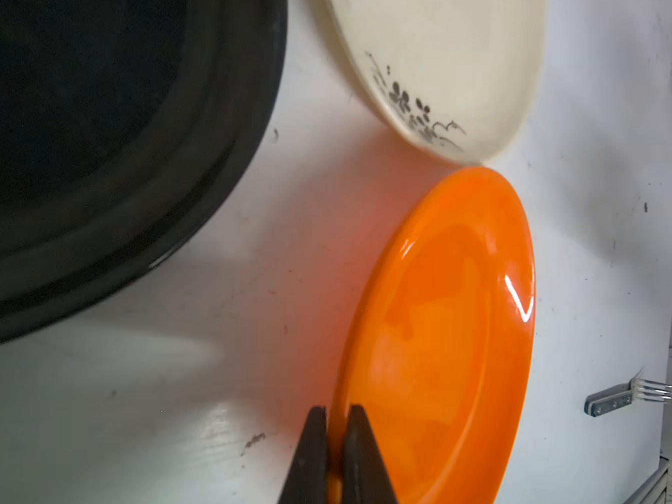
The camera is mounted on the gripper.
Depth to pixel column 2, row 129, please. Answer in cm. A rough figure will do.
7 centimetres

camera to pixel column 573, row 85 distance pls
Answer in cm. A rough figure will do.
25 centimetres

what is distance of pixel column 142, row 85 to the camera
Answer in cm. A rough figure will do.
8 centimetres

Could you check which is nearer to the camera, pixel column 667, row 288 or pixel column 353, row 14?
pixel column 353, row 14

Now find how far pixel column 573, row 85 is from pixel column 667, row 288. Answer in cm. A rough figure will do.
45 centimetres

